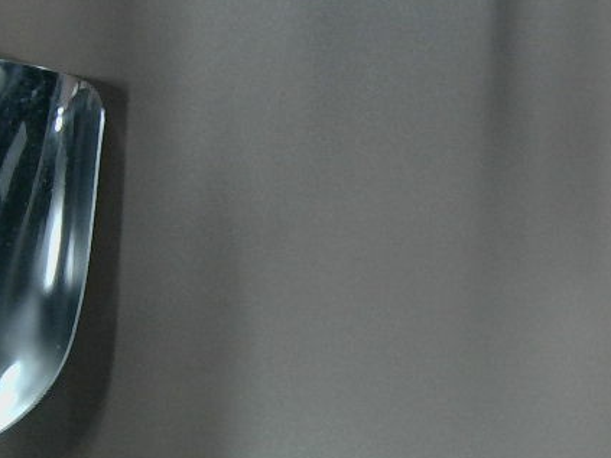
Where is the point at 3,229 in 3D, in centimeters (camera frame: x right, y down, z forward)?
(-11.2, 0.0, 25.5)

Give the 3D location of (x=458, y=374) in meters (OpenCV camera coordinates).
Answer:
(0.063, 0.060, 0.270)

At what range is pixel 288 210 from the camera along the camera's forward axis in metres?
0.274

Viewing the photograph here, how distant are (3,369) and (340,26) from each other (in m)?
0.184

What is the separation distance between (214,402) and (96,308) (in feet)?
0.202

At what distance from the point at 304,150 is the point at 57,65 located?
0.105m

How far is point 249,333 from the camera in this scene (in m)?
0.274

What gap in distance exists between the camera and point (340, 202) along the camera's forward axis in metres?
0.273

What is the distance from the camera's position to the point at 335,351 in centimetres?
27.2

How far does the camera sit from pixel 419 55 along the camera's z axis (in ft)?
0.893

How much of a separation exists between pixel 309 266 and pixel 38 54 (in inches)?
5.45

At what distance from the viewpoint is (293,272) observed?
0.273 meters

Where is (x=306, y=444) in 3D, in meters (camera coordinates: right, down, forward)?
(0.001, 0.089, 0.272)

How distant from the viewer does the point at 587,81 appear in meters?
0.269

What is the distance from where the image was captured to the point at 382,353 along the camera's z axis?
0.271 meters

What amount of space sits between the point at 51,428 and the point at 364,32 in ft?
0.675

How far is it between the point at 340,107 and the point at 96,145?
0.322 feet

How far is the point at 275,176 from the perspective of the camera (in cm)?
27.4
